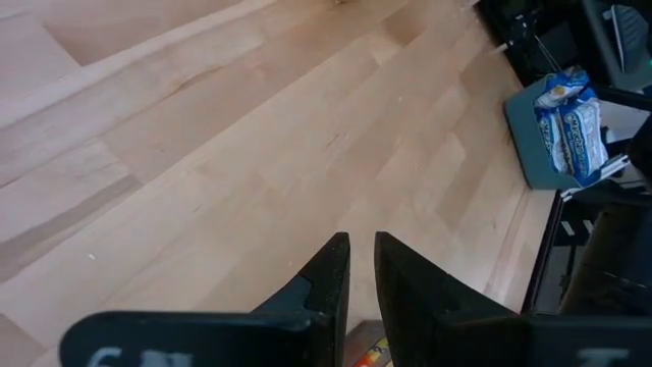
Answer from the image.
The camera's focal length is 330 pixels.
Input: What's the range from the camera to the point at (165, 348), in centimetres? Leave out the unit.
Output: 3.6
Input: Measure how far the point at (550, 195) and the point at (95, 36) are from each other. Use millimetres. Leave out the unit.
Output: 760
